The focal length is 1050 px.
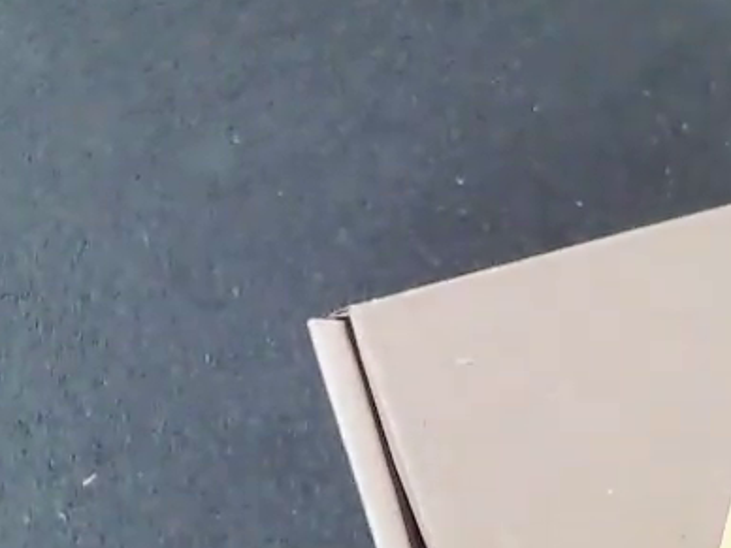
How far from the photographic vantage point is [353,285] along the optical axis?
0.279 metres

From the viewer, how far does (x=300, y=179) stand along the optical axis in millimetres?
284

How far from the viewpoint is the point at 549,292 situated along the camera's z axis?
18.8 centimetres

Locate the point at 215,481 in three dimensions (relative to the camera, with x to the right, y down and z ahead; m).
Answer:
(-0.039, 0.055, 0.269)

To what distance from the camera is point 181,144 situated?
28.6 cm

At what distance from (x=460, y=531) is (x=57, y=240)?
0.509ft

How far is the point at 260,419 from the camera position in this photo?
27.2 centimetres

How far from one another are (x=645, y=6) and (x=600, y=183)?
0.061 m

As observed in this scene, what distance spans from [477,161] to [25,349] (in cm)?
13.6

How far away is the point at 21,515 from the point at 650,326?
17.7cm

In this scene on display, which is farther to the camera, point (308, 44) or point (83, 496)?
point (308, 44)

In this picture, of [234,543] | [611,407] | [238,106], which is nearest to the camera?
[611,407]

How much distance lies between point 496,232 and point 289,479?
8.7 cm

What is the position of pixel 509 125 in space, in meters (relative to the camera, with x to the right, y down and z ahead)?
(0.041, -0.042, 0.288)

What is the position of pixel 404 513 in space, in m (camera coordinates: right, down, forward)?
(0.007, 0.043, 0.183)

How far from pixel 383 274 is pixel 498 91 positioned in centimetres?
6.3

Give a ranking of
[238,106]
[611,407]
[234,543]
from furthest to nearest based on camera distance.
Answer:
[238,106], [234,543], [611,407]

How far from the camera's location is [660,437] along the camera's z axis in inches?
7.10

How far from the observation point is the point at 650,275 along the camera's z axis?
189mm

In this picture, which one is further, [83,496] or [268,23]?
[268,23]

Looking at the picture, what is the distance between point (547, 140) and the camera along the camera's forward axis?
28.7 centimetres

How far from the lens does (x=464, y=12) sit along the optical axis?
294mm
